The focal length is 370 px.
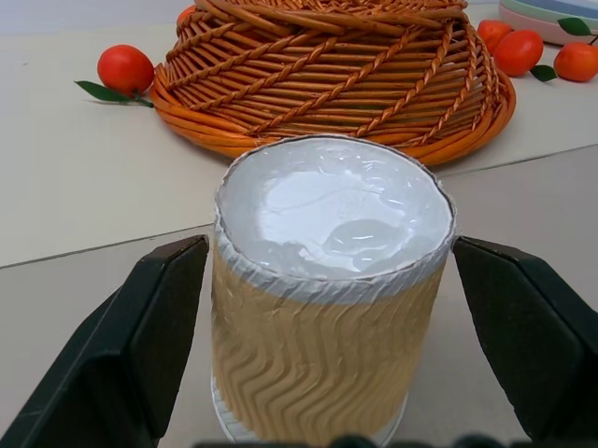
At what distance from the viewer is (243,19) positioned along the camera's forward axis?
213 mm

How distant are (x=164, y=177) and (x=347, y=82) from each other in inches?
4.69

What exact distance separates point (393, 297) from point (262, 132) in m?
0.163

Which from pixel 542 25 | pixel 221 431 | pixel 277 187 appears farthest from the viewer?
pixel 542 25

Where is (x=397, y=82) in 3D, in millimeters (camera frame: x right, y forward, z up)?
(56, 208, 81)

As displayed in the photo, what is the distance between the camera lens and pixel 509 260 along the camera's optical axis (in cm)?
7.7

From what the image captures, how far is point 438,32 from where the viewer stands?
0.221 metres

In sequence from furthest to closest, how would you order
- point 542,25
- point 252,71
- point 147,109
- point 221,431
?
point 542,25
point 147,109
point 252,71
point 221,431

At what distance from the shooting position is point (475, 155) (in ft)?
0.823

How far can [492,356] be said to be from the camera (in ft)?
0.269

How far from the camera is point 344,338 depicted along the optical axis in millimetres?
73

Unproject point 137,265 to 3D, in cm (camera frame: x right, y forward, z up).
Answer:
(-3.4, 7.7, -0.9)

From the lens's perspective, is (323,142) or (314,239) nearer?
(314,239)

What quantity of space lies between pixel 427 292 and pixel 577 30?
19.86 inches

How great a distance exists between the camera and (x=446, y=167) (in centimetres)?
23.7

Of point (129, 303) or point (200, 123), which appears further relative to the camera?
point (200, 123)

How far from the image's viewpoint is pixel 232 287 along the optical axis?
75 millimetres

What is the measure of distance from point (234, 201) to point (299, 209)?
0.048 feet

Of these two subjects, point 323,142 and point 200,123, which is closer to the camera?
point 323,142

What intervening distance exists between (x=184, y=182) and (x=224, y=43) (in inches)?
3.54

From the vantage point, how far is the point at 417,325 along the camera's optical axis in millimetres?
82

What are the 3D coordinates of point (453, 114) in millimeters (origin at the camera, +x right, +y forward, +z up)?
(95, 226, 68)
